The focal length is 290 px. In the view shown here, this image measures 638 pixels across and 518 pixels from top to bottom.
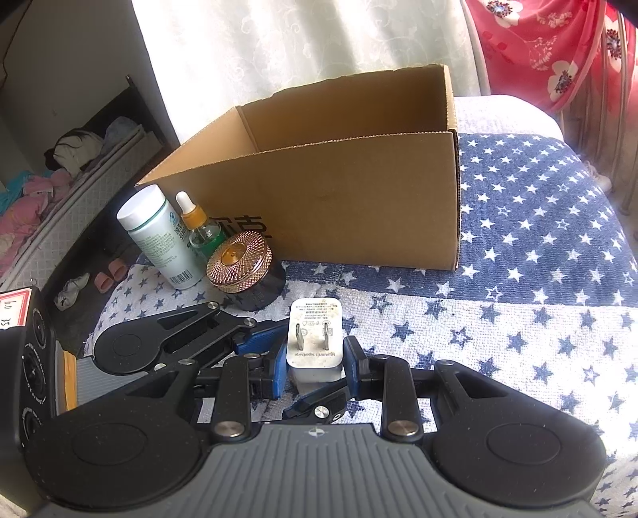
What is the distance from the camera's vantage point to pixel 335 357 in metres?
0.11

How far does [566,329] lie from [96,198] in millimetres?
2138

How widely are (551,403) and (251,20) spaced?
0.79m

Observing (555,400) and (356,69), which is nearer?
(555,400)

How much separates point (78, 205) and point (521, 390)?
81.45 inches

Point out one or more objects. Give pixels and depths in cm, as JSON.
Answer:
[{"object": "green dropper bottle", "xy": [201, 231], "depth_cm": 24.8}, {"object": "open cardboard box", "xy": [339, 191], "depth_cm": 18.9}, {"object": "star-patterned cloth", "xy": [538, 279], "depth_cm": 17.6}, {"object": "rose-gold lidded jar", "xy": [243, 267], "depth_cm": 21.8}, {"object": "white bottle", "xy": [160, 235], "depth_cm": 24.6}, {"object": "curtain", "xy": [299, 48], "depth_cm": 73.6}]

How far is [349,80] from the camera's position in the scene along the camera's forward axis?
30.6 centimetres

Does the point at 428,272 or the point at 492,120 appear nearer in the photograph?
the point at 428,272

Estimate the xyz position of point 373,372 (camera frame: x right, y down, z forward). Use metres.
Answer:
(0.019, 0.034, 0.093)

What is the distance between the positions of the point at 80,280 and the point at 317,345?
78.60 inches

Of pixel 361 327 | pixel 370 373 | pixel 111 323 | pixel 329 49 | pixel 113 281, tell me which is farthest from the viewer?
pixel 113 281

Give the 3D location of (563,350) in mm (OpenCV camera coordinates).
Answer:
(157, 51, 135)

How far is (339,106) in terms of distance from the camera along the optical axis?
1.115 ft

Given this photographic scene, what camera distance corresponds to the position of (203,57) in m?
0.46

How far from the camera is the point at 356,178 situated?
0.17m

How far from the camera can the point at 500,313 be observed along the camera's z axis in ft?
0.55

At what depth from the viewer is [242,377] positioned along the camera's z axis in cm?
7.8

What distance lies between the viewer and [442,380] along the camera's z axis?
2.98 inches
